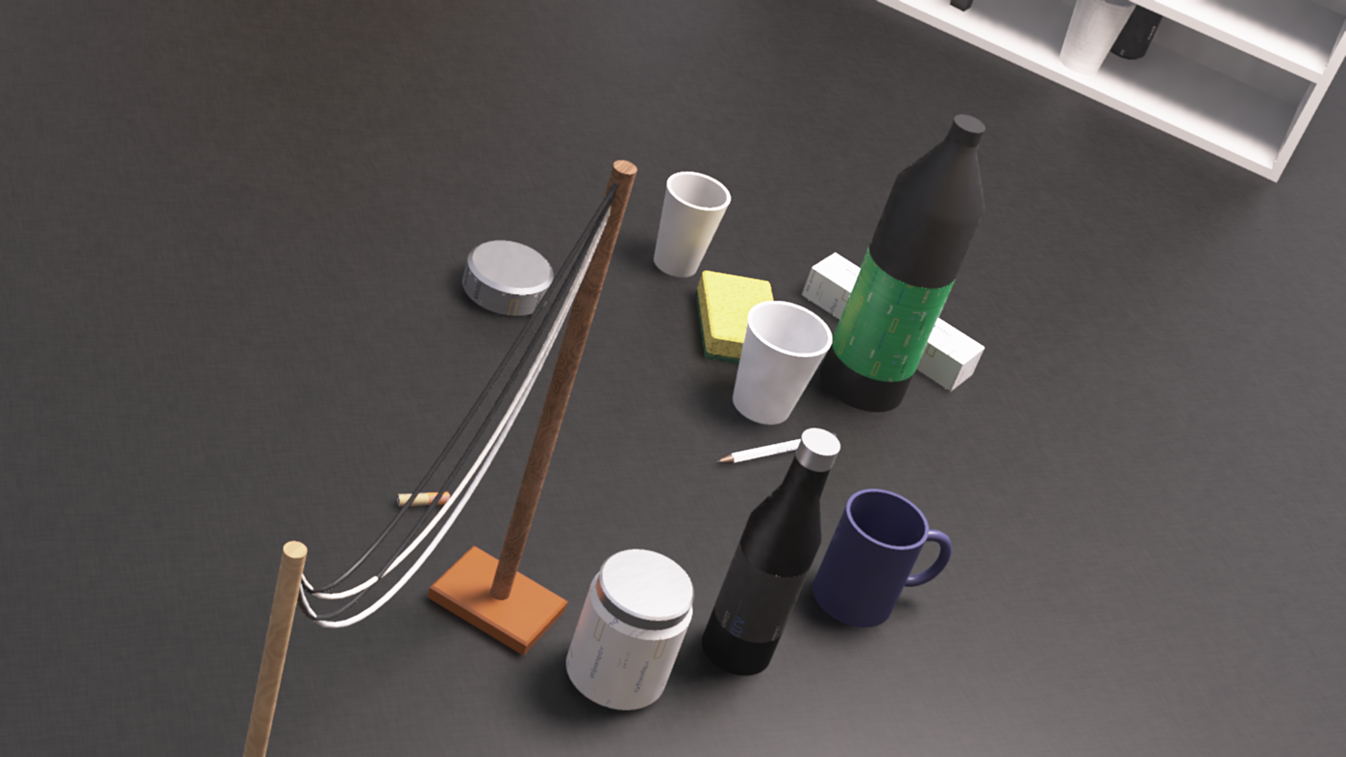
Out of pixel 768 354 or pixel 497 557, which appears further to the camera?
pixel 768 354

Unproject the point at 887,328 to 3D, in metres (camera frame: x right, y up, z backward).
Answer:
(0.205, 0.048, -1.837)

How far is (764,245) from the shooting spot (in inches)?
82.10

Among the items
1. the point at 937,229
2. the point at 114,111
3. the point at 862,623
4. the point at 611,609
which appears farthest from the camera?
the point at 114,111

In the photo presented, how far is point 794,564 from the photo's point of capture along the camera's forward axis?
1.495 m

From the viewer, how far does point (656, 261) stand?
78.70 inches

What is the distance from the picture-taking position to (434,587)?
1537 mm

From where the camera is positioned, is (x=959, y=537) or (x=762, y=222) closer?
(x=959, y=537)

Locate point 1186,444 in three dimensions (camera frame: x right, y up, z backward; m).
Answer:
(0.535, -0.069, -2.001)

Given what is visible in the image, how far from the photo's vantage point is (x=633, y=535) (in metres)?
1.668

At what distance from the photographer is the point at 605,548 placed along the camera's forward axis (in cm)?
164.6

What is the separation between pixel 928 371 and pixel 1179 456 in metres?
0.274

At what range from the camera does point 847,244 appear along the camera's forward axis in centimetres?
213.1

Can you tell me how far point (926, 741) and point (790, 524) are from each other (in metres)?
0.235

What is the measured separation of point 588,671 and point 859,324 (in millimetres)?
521

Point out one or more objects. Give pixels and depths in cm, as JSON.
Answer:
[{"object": "battery", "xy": [422, 499], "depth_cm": 162.0}, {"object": "cup", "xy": [778, 359], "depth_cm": 178.0}]

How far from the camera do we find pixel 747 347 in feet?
5.912

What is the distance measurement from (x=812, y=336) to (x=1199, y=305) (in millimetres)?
620
